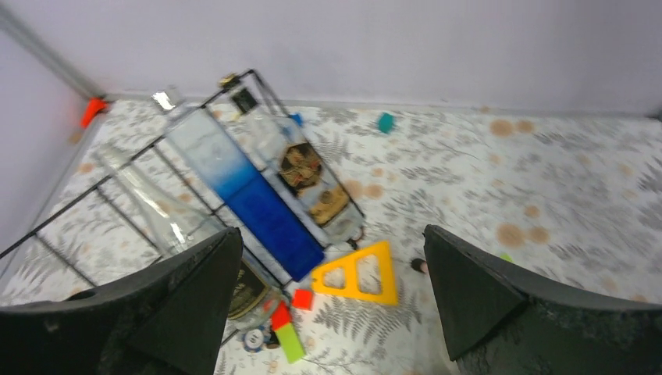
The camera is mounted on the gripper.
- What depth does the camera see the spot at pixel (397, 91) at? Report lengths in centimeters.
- Its depth is about 63.4 centimeters.
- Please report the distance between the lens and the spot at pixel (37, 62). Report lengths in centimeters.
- I'd estimate 71.3 centimeters.
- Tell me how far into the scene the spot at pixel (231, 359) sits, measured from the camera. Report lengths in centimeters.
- It's about 49.6 centimeters away.
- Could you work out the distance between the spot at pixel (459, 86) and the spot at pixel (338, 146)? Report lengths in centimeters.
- Somewhere around 24.0 centimeters.
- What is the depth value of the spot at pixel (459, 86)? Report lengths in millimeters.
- About 594 millimeters from the camera.
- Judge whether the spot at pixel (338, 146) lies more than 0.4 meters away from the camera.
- yes
